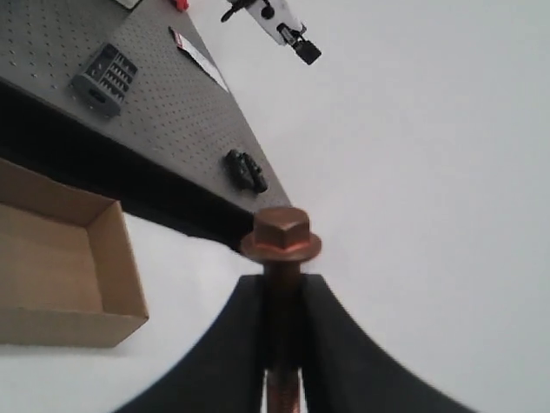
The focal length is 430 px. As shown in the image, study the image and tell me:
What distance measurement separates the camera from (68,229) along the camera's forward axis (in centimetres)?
45.9

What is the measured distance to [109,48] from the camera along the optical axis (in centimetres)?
67.1

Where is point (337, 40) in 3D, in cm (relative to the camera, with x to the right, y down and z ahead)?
(16.0, -42.5, 108.4)

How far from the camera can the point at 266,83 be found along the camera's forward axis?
1206mm

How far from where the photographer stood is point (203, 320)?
55.1 centimetres

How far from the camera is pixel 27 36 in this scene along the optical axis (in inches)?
20.79

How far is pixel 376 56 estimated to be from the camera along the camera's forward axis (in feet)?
3.273

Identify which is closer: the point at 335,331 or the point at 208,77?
the point at 335,331

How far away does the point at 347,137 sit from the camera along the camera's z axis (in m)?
0.985

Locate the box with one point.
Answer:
[56,303]

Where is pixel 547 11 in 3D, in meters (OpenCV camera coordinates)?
(0.507, -0.362, 0.788)

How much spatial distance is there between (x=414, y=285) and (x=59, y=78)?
0.666 m

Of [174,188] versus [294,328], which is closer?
[294,328]

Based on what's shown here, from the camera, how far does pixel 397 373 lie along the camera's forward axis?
0.236 ft

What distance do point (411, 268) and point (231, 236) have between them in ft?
1.126

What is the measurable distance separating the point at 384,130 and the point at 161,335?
65.8 centimetres

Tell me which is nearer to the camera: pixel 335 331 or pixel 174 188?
pixel 335 331

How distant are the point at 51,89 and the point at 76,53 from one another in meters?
0.138
